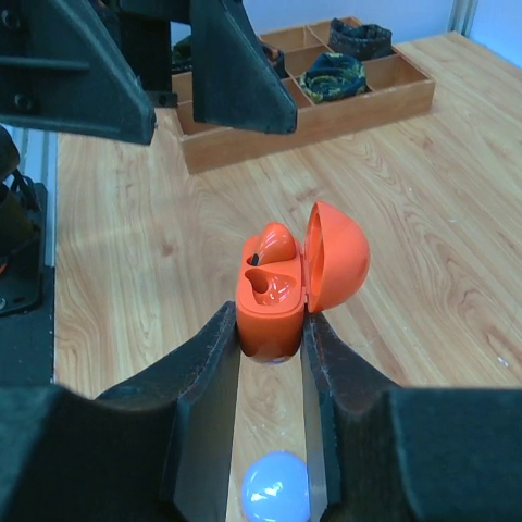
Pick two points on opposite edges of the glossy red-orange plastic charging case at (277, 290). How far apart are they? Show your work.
Real size ≈ 4.6 cm
Edges: (238, 330), (349, 218)
Size in the image = √((349 − 238)² + (330 − 218)²) = 158 px
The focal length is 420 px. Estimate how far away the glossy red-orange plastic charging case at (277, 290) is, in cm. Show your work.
Depth = focal length × real size ÷ size in the image = 420 × 4.6 ÷ 158 = 12.2 cm
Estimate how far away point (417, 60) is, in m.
0.709
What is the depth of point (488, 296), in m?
0.384
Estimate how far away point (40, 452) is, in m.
0.033
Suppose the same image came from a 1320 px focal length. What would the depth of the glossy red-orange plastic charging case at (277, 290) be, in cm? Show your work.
Depth = focal length × real size ÷ size in the image = 1320 × 4.6 ÷ 158 = 38.4 cm
